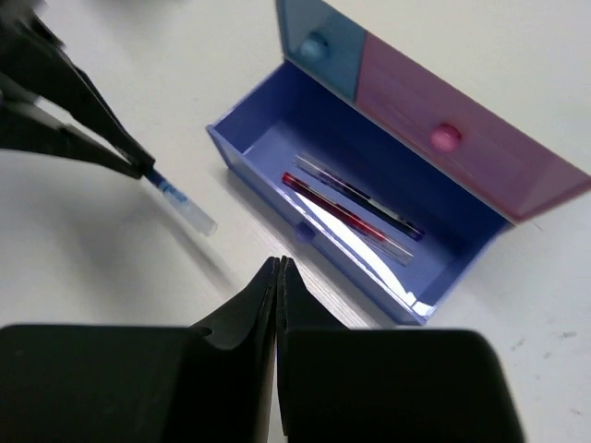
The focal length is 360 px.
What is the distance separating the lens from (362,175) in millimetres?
354

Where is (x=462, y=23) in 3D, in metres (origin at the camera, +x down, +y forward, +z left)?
(-0.120, 0.210, -0.098)

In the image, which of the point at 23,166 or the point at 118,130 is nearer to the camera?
the point at 118,130

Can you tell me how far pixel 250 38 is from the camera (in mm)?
411

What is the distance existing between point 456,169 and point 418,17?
4.01 inches

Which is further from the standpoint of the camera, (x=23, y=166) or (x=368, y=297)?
(x=23, y=166)

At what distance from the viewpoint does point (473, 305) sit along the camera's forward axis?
317 mm

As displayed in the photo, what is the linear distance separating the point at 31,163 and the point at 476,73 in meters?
0.421

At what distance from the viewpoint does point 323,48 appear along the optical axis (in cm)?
25.5

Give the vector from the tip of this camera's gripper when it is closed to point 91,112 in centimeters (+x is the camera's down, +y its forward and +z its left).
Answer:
(-8.2, 5.6, 11.1)

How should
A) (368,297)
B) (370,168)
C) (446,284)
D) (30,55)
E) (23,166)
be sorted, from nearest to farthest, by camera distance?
1. (30,55)
2. (446,284)
3. (368,297)
4. (370,168)
5. (23,166)

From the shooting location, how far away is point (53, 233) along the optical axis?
356mm

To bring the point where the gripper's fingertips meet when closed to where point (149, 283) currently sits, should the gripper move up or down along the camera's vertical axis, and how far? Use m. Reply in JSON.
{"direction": "down", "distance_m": 0.037}

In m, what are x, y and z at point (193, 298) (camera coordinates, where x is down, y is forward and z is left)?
(0.066, 0.331, 0.094)

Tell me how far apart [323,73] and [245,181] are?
128 millimetres

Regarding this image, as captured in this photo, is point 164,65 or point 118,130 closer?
point 118,130

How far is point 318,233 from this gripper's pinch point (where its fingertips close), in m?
0.141

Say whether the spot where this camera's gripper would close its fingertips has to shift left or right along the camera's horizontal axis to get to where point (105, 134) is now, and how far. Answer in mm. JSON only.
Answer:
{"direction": "left", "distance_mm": 110}

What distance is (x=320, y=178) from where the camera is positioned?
35.6cm

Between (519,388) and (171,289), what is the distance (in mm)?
313

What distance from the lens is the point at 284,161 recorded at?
36.4 centimetres

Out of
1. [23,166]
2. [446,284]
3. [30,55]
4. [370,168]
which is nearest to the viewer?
[30,55]

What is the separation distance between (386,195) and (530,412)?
0.713 feet

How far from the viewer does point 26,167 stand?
37.8 cm

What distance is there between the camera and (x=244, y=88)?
39.3cm

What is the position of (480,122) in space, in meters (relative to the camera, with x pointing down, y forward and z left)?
(-0.060, 0.207, -0.106)

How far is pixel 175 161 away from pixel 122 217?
7.7cm
